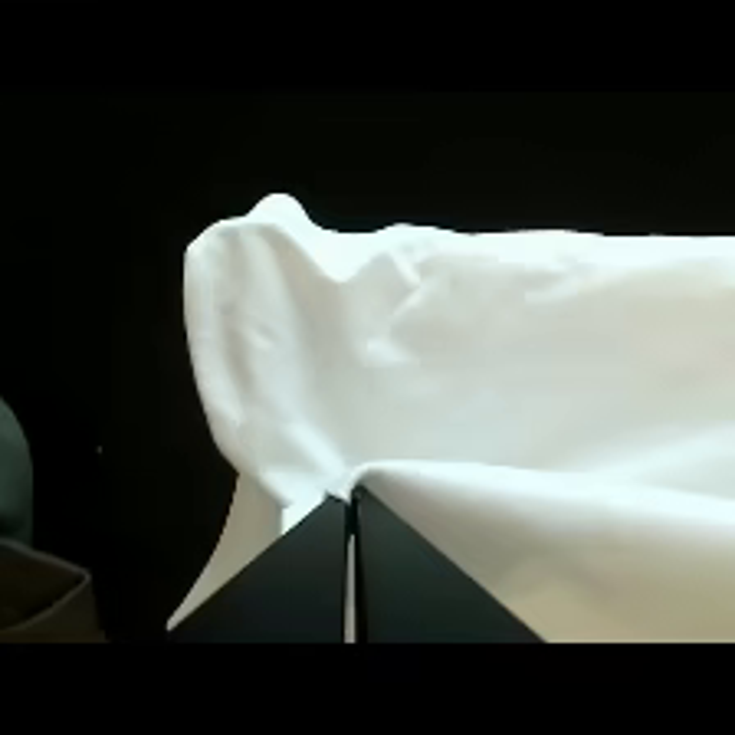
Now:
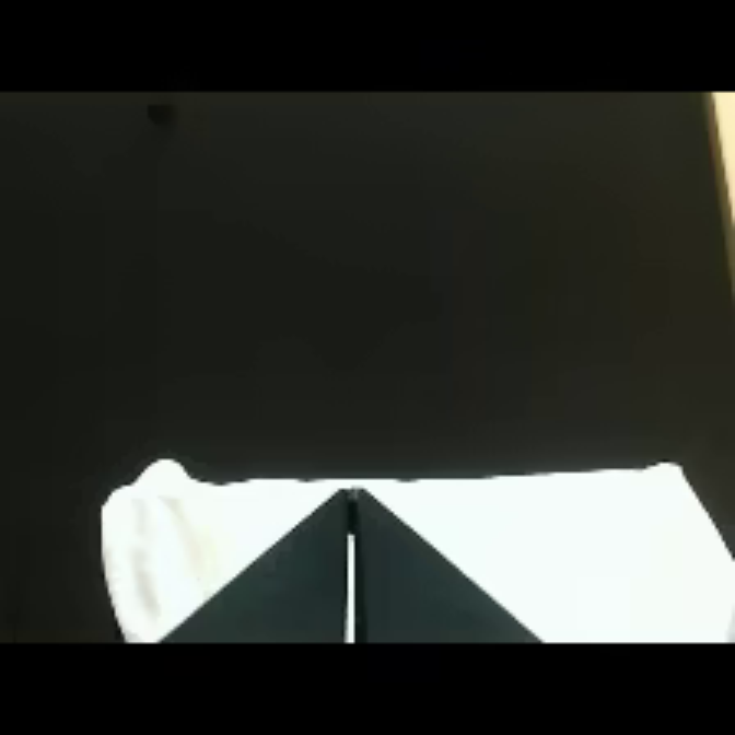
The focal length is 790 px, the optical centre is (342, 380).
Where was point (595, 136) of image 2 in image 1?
out of view
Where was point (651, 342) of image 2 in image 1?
out of view
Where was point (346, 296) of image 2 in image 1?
out of view
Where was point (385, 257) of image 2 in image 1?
out of view
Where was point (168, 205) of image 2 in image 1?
out of view
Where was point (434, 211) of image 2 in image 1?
out of view
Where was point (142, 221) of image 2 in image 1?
out of view
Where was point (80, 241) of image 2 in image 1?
out of view
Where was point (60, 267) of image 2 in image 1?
out of view
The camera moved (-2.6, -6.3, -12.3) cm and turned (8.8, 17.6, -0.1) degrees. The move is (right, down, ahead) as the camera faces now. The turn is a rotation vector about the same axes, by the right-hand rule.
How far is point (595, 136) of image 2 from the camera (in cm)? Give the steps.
Same point in image 1: out of view, so can't triangulate
Depth ≈ 49.0 cm
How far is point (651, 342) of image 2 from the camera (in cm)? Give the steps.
Same point in image 1: out of view, so can't triangulate
Depth ≈ 46.9 cm
